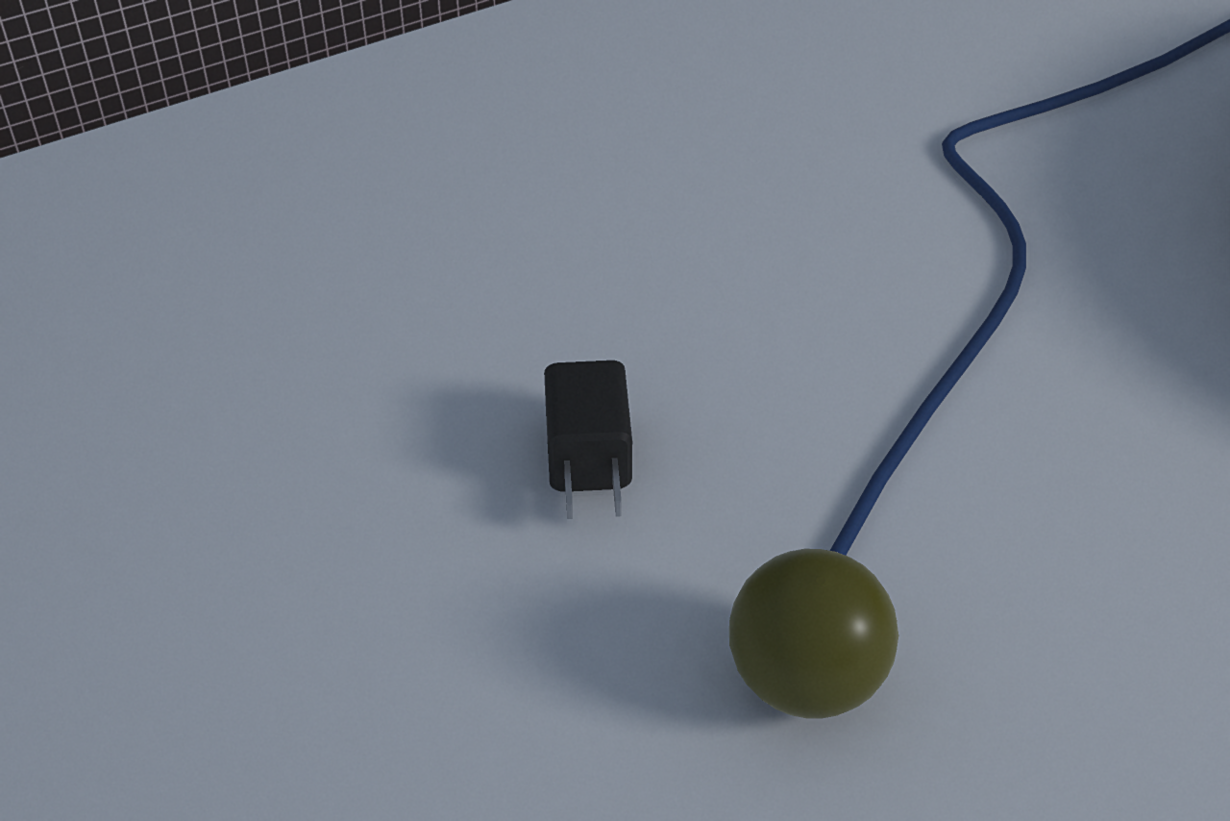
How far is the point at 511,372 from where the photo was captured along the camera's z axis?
466mm

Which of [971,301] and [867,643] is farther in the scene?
[971,301]

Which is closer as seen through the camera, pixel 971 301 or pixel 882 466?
pixel 882 466

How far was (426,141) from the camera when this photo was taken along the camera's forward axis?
545mm

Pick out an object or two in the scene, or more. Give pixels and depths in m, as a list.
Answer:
- ball [813, 633]: 0.357 m

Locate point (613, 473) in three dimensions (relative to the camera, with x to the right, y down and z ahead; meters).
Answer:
(0.000, 0.017, 0.419)

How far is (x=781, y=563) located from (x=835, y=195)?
19.0 cm

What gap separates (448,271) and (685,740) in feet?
0.60

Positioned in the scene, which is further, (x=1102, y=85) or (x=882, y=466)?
(x=1102, y=85)

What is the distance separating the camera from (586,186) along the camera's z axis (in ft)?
1.73

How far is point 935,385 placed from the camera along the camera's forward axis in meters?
0.46

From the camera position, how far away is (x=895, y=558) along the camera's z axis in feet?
1.37

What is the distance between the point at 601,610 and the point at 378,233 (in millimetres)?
167

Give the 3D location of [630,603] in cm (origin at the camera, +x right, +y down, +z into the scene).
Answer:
(0.4, 4.9, 40.7)

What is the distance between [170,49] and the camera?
0.95 m

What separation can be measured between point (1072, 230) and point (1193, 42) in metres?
0.12

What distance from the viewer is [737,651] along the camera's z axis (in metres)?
0.37

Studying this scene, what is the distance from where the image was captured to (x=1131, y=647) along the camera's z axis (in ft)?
1.30
